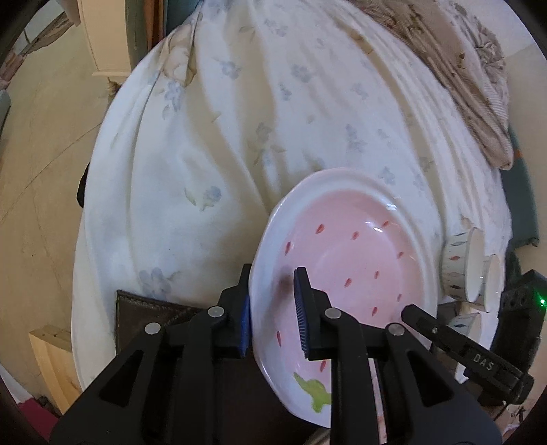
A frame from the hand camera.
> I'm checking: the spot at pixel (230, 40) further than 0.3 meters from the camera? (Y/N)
N.
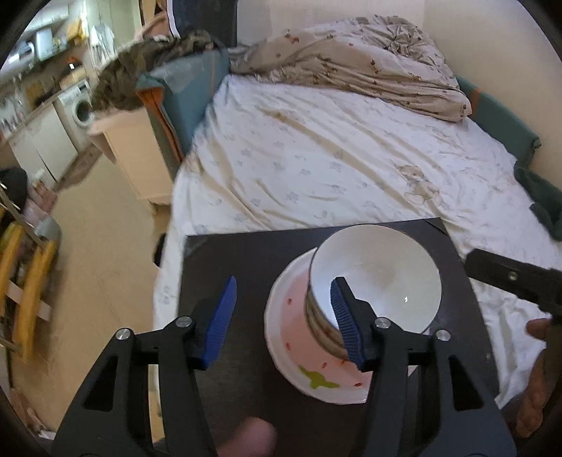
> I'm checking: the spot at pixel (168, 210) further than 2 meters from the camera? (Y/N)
N.
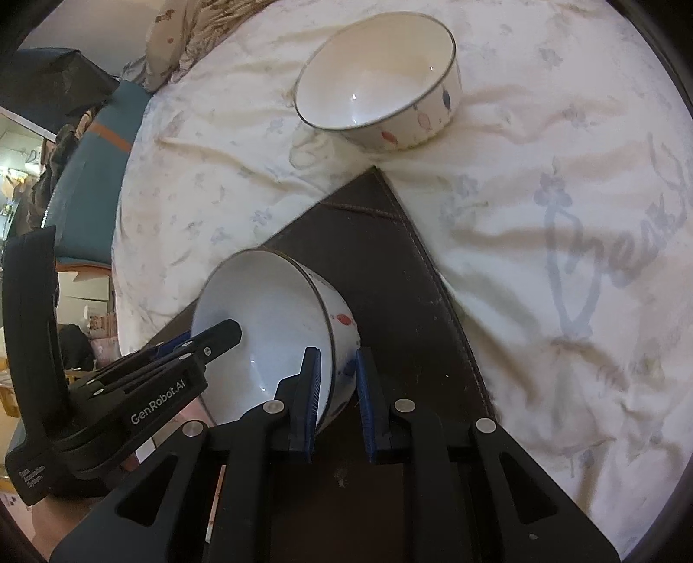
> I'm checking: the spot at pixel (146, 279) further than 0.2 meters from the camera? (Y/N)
Y.
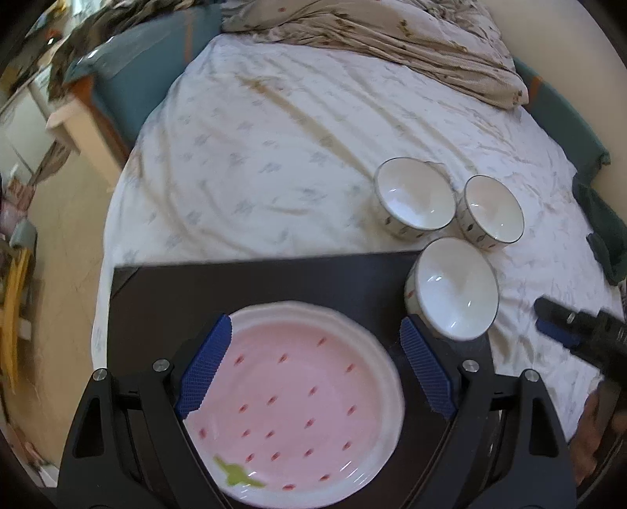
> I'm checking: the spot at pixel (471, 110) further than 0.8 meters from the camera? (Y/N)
N.
